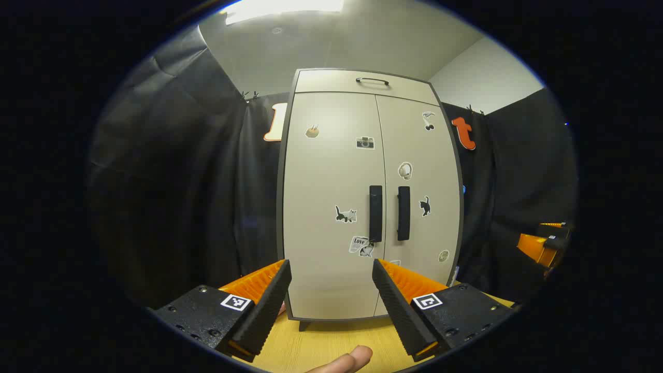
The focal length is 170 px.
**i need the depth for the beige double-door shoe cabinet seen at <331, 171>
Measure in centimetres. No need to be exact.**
~38 cm

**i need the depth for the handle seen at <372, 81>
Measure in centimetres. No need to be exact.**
~43 cm

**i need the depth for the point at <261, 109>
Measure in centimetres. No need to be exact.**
~84 cm

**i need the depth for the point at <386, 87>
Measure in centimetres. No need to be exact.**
~42 cm

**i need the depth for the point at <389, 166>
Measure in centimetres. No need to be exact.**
~39 cm

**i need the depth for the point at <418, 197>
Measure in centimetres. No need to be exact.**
~38 cm

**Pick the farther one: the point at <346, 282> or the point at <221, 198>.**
The point at <221, 198>

